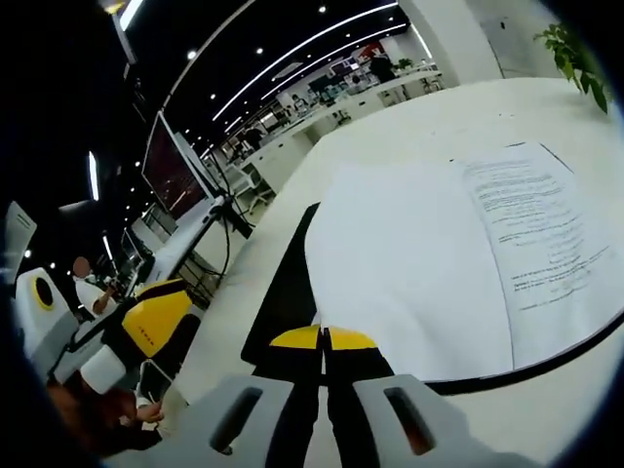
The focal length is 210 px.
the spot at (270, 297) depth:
28.6 cm
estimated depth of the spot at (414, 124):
47.0 cm
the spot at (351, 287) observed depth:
21.3 cm
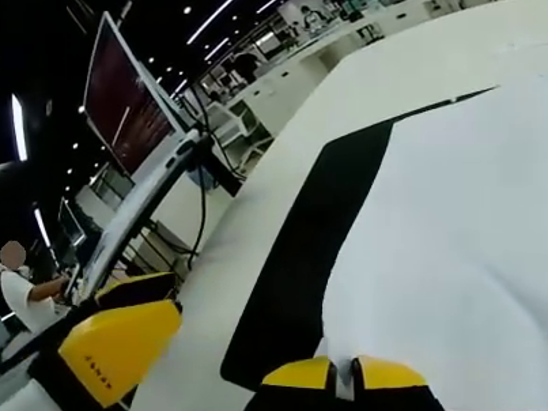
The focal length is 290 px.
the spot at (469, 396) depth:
7.9 cm
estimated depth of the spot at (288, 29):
519.6 cm
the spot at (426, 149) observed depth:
22.9 cm
